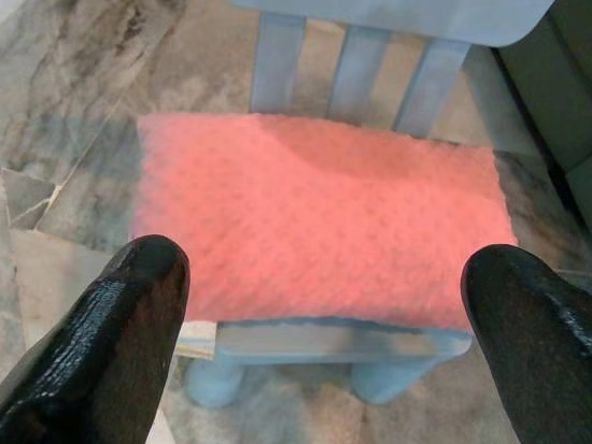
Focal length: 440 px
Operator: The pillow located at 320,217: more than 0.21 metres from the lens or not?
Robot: Yes
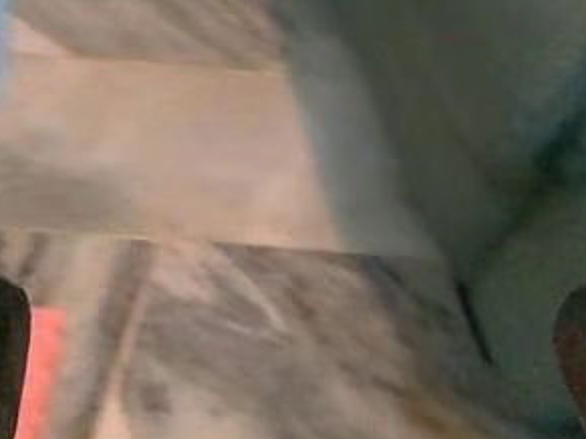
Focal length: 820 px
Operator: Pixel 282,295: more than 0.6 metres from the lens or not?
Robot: Yes
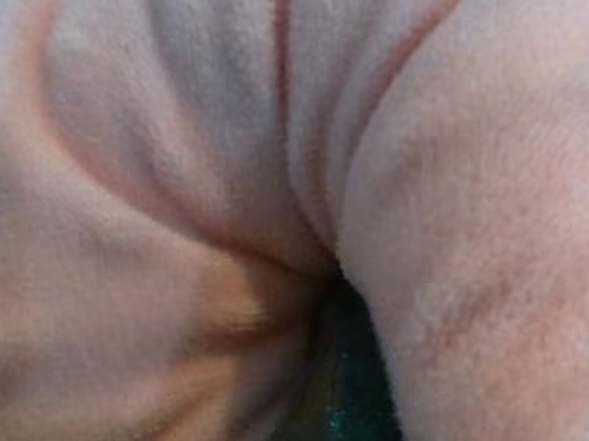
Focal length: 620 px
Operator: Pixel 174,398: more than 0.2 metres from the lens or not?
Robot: No
